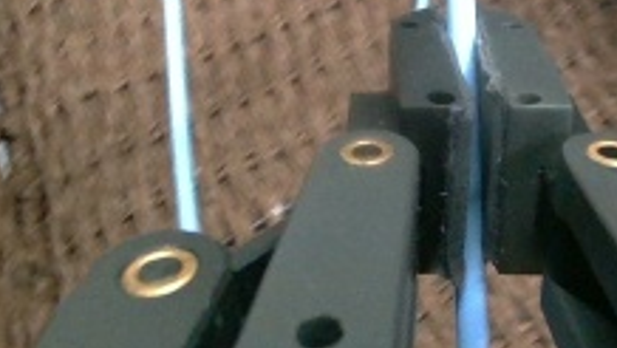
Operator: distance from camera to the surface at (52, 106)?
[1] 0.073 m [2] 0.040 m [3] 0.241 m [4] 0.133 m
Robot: [3] 0.241 m
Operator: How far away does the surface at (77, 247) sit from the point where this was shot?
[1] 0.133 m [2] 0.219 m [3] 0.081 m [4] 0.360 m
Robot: [2] 0.219 m
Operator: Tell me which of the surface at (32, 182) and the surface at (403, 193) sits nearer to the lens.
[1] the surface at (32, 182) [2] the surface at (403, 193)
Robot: [2] the surface at (403, 193)
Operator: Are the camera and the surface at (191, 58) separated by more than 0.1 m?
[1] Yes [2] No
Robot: [1] Yes
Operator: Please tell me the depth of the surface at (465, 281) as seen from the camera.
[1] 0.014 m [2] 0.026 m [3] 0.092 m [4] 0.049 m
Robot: [3] 0.092 m
